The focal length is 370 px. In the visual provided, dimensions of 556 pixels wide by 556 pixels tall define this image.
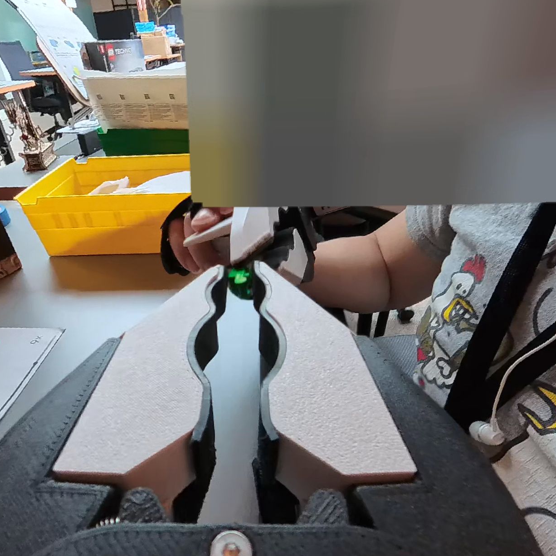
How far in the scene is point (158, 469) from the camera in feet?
0.205

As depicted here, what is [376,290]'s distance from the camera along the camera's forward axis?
45.4 centimetres

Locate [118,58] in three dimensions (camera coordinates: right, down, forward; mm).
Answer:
(-517, -693, 1153)

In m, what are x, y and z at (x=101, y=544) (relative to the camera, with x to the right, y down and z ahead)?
(-0.025, 0.037, 0.047)

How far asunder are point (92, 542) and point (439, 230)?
14.64 inches

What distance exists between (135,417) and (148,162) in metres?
0.695

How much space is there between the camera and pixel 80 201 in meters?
0.509

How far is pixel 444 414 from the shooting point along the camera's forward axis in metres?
0.077

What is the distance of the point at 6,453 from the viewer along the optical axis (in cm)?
6.1

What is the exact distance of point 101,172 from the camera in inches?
26.86

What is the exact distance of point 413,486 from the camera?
0.063 metres

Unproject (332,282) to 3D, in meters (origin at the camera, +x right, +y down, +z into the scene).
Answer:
(0.058, 0.006, 0.430)

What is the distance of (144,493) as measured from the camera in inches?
2.22

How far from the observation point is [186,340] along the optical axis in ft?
0.301
